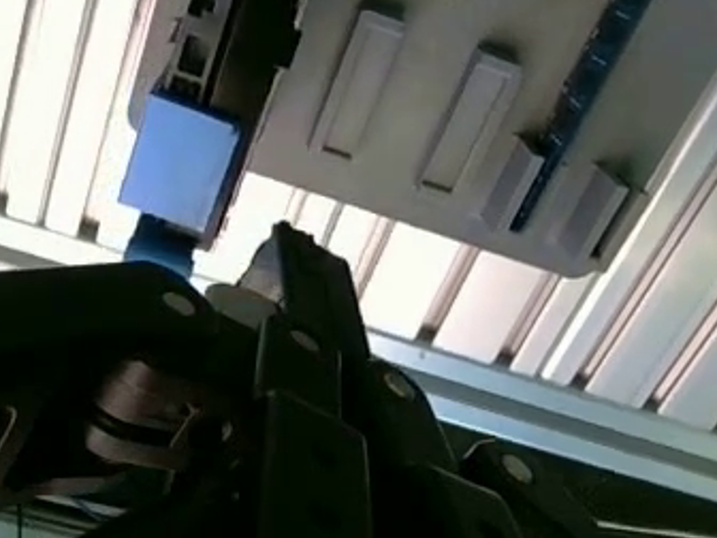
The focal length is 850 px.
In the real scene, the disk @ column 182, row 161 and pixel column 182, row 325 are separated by 7.9 cm, point to point.
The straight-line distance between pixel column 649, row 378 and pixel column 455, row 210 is 13.6 cm.
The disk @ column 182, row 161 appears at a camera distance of 18.4 cm.
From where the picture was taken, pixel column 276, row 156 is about 34.2 cm away.
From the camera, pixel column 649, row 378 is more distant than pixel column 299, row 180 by 6.8 cm.
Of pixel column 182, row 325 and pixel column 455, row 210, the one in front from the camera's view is pixel column 182, row 325.
